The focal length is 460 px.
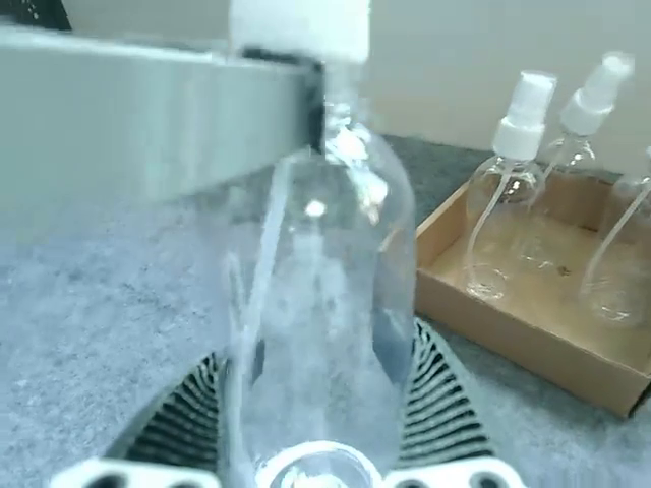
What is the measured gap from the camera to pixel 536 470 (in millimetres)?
225

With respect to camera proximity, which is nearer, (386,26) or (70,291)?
(70,291)

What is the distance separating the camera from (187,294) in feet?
1.121

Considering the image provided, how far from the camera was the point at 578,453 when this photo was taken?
23.0cm

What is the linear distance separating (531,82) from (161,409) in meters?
0.224

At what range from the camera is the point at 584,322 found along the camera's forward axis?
0.294 m

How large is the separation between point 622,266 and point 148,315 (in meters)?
0.336

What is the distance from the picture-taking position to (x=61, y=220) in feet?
1.426

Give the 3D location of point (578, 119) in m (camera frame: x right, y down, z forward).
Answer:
(0.135, -0.070, 0.258)

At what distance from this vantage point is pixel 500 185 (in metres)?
0.264

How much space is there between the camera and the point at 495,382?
0.264m

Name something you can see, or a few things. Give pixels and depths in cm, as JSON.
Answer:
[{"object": "box", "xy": [530, 341], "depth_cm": 25.0}]

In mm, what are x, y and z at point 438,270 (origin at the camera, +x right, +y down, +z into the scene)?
(76, 20, 339)

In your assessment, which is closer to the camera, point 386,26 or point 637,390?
point 637,390

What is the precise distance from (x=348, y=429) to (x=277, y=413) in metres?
0.022

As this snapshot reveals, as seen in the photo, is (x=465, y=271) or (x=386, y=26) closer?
(x=465, y=271)

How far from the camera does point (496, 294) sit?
0.319 metres

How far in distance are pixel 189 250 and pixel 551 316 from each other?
0.915 feet
